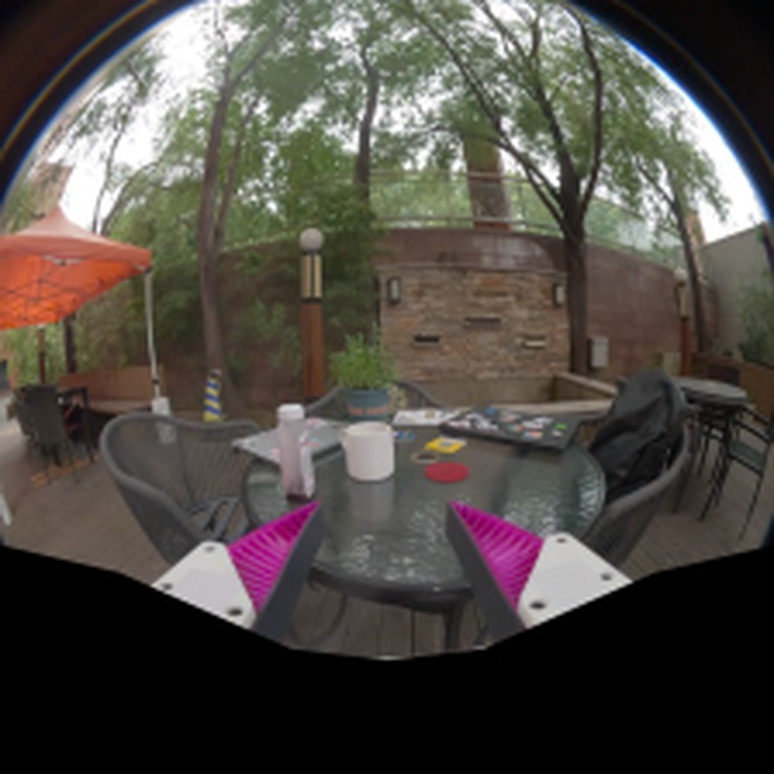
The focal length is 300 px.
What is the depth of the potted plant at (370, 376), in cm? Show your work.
Physical span ≈ 18.0 cm
Opposite edges: (333, 376), (392, 376)
Span in the image = 392 - 333 = 59 px
Depth = focal length * physical span / span in the image = 300 * 18.0 / 59 = 91.5 cm
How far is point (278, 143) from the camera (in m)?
2.69
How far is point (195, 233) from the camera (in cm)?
278.6
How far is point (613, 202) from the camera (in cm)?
302.3
